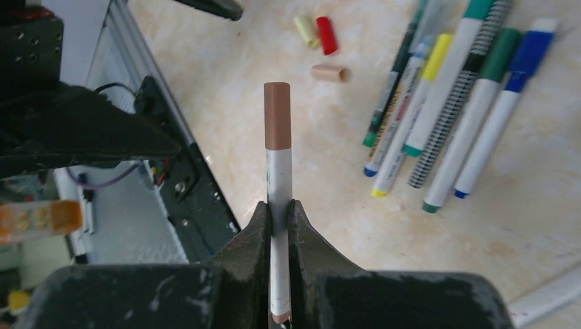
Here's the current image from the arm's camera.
real length of the brown cap seen at (277,89) (centimeters) = 3.0
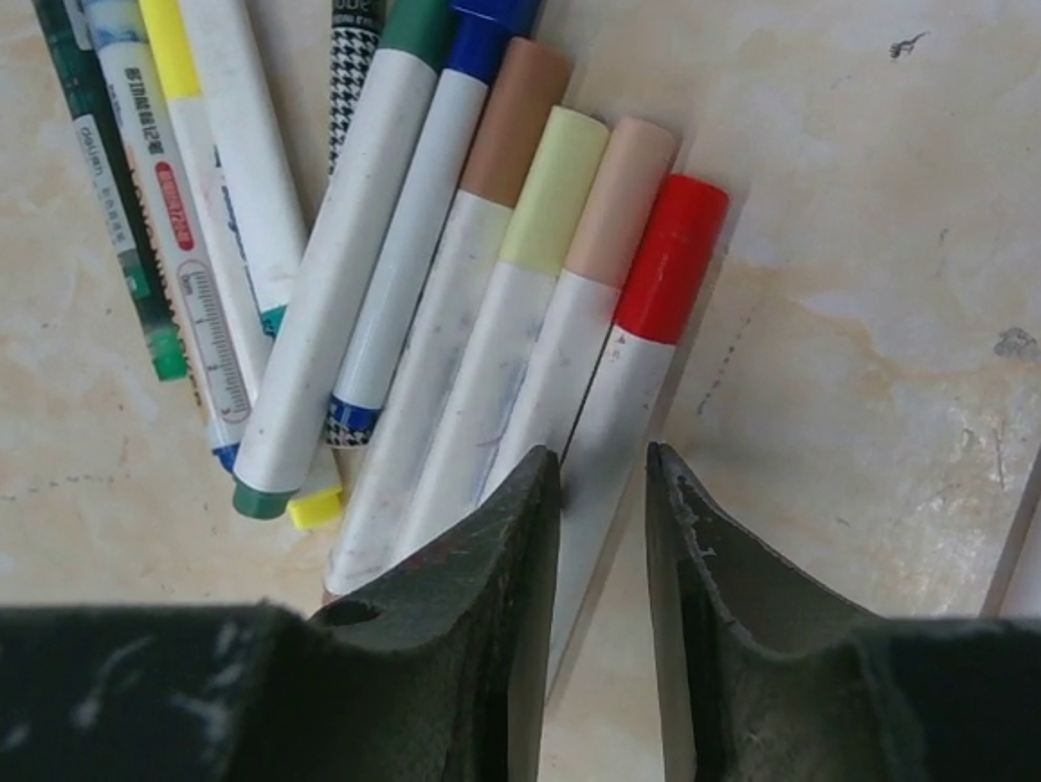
real length of the tan pen cap seen at (530,87) (centimeters) = 3.0
